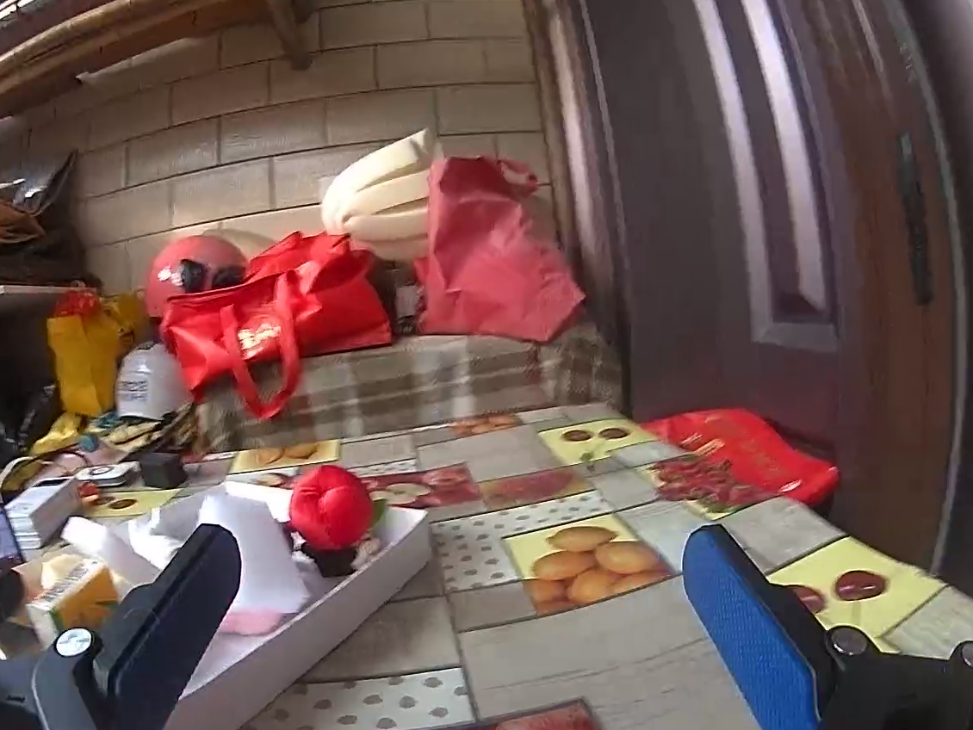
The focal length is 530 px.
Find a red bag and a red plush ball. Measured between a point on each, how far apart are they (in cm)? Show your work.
Red bag: at (306, 297), depth: about 85.0 cm
Red plush ball: at (331, 503), depth: about 37.6 cm
Gap in the image plane: about 27.3 cm
Depth gap = 85.0 - 37.6 = 47.4 cm
Distance = sqrt(gap in the image plane^2 + depth gap^2) = sqrt(27.3^2 + 47.4^2) = 54.7 cm
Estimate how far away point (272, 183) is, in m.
1.16
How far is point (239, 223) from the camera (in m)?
1.16
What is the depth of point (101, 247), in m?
1.12
